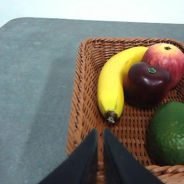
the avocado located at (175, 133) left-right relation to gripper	right
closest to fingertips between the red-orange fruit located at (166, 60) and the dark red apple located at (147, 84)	the dark red apple
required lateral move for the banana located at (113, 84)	right
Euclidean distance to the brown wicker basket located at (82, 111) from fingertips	10.6 cm
